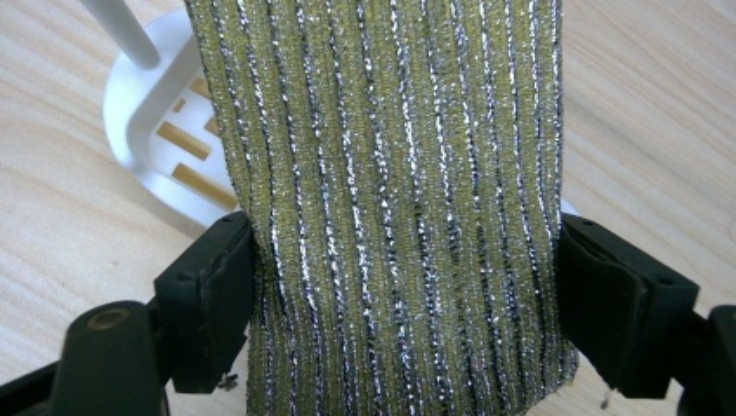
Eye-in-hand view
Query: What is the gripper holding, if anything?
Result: A ribbed green and silver cloth or scrubber
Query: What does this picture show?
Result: Two black gripper fingers hold a ribbed olive-green cloth with silvery stripes in front of a white slotted plastic item on a light wood-grain surface.
Query: Along the viewing direction, how far away is the white plastic rack at (x=151, y=113)? Use metres. Roughly is fine. Digits only.
Result: 0.11
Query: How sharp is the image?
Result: Fairly clear, slightly soft in places
